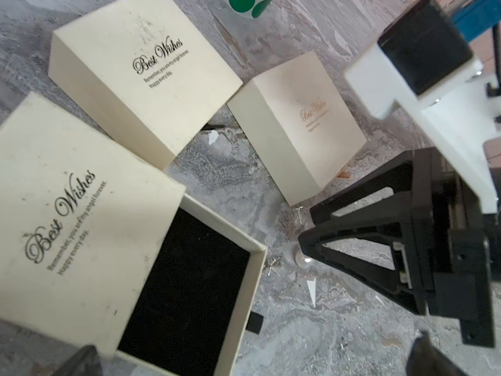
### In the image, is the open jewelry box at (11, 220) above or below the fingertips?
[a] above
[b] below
a

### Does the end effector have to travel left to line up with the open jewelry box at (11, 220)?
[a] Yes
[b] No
a

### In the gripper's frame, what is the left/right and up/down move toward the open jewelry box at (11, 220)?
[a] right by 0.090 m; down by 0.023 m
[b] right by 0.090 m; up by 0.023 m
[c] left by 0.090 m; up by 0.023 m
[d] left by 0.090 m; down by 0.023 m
c

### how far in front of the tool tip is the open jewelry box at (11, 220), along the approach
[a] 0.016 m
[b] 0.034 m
b

